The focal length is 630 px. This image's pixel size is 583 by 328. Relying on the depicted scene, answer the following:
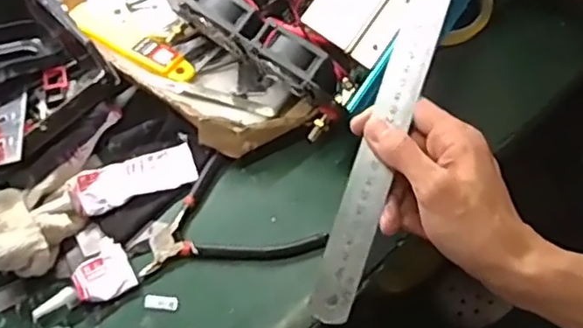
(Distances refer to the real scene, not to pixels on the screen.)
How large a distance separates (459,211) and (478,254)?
28 mm

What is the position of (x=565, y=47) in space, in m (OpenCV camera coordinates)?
(0.254, -0.108, 0.566)

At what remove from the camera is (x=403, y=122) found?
416 millimetres

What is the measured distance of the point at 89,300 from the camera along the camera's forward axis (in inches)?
19.02

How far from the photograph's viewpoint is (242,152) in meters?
0.515

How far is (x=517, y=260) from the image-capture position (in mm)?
375

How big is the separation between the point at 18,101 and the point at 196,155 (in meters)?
0.148

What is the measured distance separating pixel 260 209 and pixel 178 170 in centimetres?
7.4

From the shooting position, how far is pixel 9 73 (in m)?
0.514

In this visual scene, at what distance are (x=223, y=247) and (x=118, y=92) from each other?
16.2 cm

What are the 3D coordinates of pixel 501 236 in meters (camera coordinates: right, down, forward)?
(0.124, 0.042, 0.374)

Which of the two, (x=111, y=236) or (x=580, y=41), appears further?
(x=580, y=41)

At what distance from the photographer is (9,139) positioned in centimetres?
49.1

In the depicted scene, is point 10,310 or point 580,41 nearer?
point 10,310

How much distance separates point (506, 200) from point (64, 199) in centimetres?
33.1

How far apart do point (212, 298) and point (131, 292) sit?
0.063 metres

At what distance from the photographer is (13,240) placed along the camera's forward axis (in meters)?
0.469

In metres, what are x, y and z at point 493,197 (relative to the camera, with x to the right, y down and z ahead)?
(0.123, 0.019, 0.382)

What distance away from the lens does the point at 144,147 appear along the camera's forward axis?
55.4 cm

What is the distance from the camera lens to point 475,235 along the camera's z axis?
374 millimetres
